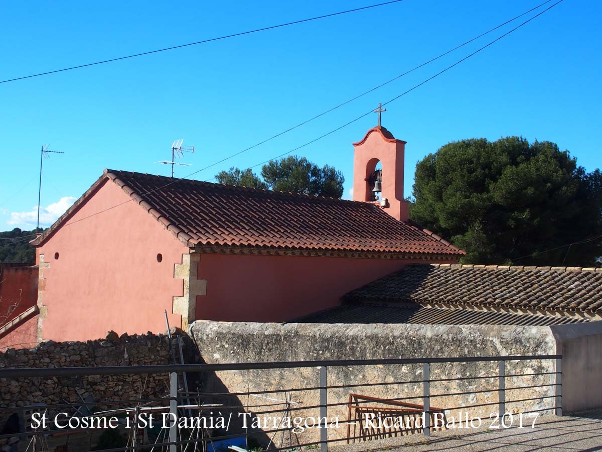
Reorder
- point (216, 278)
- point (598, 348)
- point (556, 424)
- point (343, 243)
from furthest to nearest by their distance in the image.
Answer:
point (343, 243), point (216, 278), point (598, 348), point (556, 424)

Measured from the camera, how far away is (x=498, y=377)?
643cm

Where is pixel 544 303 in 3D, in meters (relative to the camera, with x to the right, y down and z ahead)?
(4.69, 1.49, 11.62)

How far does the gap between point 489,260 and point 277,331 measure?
15404 mm

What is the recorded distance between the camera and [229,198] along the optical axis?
49.5 ft

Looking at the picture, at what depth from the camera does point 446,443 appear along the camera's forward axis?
5305 mm

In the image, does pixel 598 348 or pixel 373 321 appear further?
pixel 373 321

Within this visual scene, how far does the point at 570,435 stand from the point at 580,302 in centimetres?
629

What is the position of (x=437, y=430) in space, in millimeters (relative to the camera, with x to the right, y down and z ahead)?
(1525, 2290, 6742)

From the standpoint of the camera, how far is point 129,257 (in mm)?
13219

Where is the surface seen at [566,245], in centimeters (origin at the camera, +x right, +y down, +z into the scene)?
(1062, 79, 2406)

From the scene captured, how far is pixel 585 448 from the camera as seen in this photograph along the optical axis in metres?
5.10

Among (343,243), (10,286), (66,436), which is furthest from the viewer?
(10,286)

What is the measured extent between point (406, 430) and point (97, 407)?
258 inches

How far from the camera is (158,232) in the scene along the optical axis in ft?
41.2

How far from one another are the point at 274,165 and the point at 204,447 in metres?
28.6

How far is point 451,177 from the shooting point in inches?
997

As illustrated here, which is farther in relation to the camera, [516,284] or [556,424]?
[516,284]

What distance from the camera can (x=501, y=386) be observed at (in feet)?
20.9

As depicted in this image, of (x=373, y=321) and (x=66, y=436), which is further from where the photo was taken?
(x=373, y=321)

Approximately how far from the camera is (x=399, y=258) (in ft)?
53.1

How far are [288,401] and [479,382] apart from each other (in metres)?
3.35

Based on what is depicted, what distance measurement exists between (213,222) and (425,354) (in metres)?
6.15
